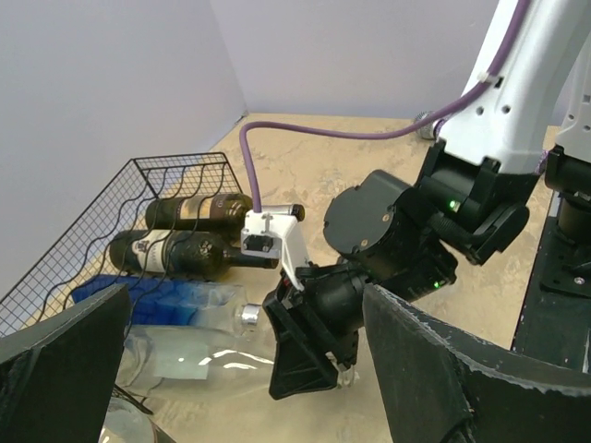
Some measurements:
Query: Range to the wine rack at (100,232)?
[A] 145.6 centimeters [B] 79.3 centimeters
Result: B
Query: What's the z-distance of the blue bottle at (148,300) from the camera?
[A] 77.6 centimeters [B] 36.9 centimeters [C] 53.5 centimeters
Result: C
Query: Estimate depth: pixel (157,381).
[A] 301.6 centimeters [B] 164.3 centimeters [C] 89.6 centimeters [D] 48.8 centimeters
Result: D
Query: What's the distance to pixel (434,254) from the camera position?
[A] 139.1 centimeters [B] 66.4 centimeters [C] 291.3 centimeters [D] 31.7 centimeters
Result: D
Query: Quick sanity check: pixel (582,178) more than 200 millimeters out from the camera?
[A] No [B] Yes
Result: B
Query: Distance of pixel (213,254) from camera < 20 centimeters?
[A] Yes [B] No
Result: B
